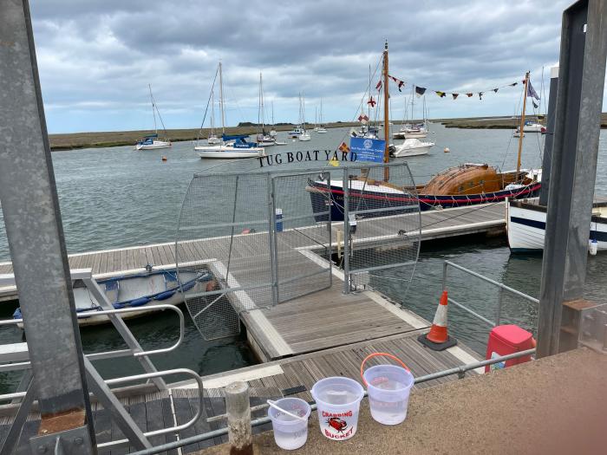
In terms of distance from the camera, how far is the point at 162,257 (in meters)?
14.5

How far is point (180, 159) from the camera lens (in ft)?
256

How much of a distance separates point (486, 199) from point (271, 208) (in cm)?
1841

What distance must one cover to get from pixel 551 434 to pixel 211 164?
224ft

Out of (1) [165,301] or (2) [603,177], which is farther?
(2) [603,177]

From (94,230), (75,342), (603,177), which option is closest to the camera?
(75,342)

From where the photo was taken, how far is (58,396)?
2.35m

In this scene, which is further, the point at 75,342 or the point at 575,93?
the point at 575,93

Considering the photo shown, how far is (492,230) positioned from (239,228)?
38.2ft

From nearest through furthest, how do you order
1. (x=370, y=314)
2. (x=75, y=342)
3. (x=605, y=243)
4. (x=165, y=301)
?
(x=75, y=342), (x=370, y=314), (x=165, y=301), (x=605, y=243)

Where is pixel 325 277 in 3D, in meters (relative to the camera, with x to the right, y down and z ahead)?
(0.56, 1.28, 10.88)

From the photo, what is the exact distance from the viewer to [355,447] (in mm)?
2818

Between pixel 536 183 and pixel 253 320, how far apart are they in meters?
22.1

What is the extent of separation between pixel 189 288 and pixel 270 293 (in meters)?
3.12

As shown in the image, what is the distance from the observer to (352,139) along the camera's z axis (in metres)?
15.1

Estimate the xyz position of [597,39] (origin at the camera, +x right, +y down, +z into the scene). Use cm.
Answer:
(228, -145, 329)

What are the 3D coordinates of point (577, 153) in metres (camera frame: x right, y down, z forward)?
(2.23, -0.60, 3.46)

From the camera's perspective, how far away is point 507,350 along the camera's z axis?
517 centimetres

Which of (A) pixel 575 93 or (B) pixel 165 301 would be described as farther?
(B) pixel 165 301

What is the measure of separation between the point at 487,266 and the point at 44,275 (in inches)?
675

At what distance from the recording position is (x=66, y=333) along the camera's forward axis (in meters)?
2.31

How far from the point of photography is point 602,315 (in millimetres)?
3605

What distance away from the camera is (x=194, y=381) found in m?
7.12
